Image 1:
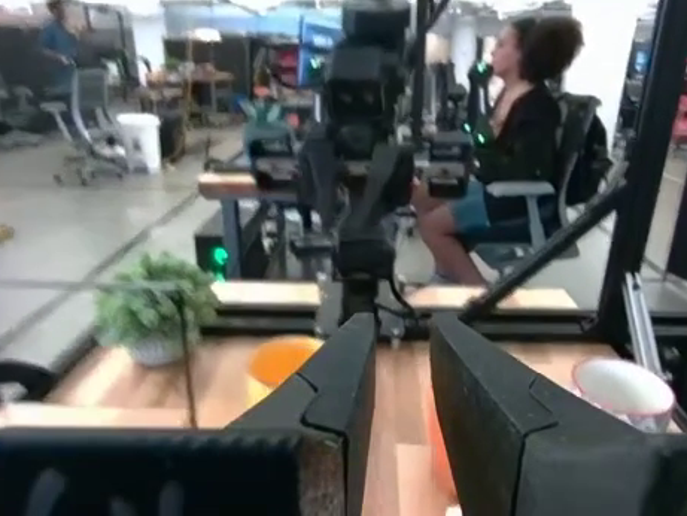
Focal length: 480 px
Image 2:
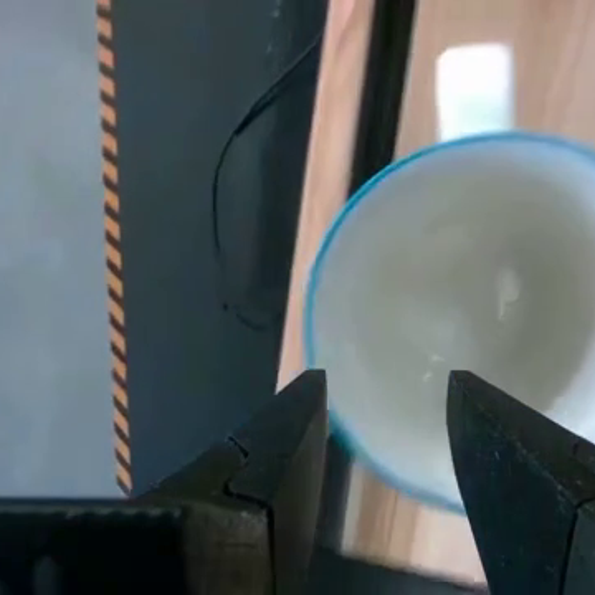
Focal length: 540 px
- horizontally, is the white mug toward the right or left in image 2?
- right
